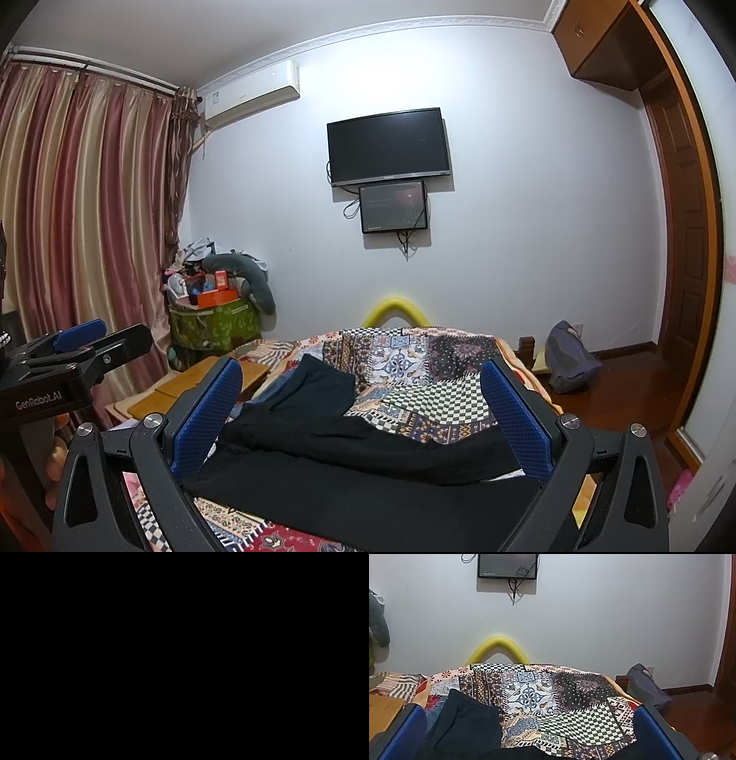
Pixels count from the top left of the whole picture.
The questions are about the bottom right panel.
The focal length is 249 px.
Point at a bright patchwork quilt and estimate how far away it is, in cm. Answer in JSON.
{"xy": [561, 697], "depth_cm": 90.8}
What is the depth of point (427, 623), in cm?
169.9
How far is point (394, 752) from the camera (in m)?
0.081
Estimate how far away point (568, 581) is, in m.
1.730
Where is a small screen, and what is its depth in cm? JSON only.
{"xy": [507, 557], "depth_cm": 158.0}
